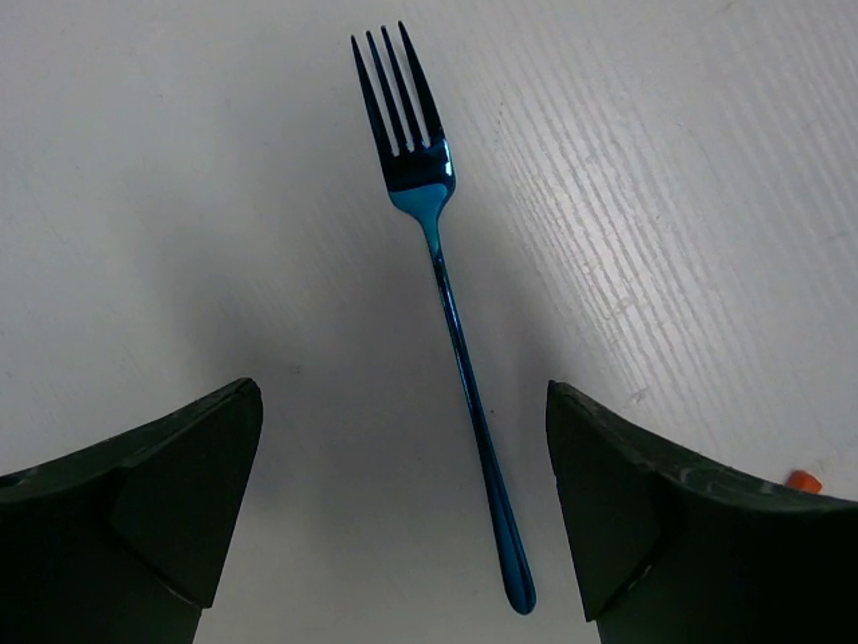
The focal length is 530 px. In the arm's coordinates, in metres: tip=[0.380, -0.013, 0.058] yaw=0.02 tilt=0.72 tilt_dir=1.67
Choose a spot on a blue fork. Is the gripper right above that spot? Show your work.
Blue fork: at (418, 173)
Where the gripper would land: (413, 352)
Gap right in the image ≈ 0.002 m
Gap up in the image ≈ 0.063 m
Image right, in the arm's axes = (cos(yaw), sin(yaw)) = (cos(0.02), sin(0.02)) = (1.000, 0.020)
Image up, in the arm's axes = (-sin(yaw), cos(yaw)) = (-0.020, 1.000)
Move = gap right · image right + gap up · image up = 0.002 · (1.000, 0.020) + 0.063 · (-0.020, 1.000) = (0.001, 0.063) m
Target = tip + move = (0.380, -0.013) + (0.001, 0.063) = (0.381, 0.050) m
Length of the move = √(0.001² + 0.063²) = 0.063 m
Lined up (within 0.02 m)? 0.063 ≥ 0.02, so no
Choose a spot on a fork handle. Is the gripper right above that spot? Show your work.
Fork handle: at (511, 550)
Where the gripper would land: (413, 352)
Gap right in the image ≈ 0.038 m
Gap up in the image ≈ -0.079 m
Image right, in the arm's axes = (cos(yaw), sin(yaw)) = (cos(0.02), sin(0.02)) = (1.000, 0.020)
Image up, in the arm's axes = (-sin(yaw), cos(yaw)) = (-0.020, 1.000)
Move = gap right · image right + gap up · image up = 0.038 · (1.000, 0.020) + (-0.079) · (-0.020, 1.000) = (0.040, -0.078) m
Target = tip + move = (0.380, -0.013) + (0.040, -0.078) = (0.420, -0.091) m
Length of the move = √(0.040² + (-0.078)²) = 0.088 m
Lined up (within 0.02 m)? 0.088 ≥ 0.02, so no
